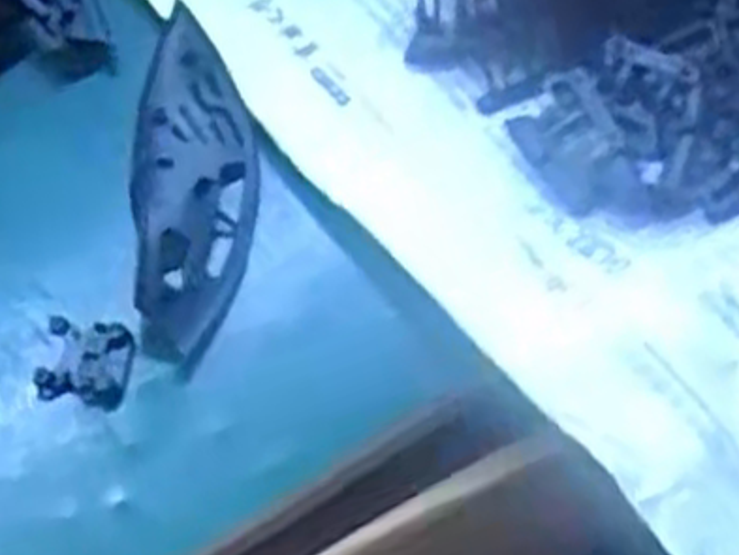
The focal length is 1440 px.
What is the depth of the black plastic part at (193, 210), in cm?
40.9
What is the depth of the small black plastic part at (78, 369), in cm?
39.3
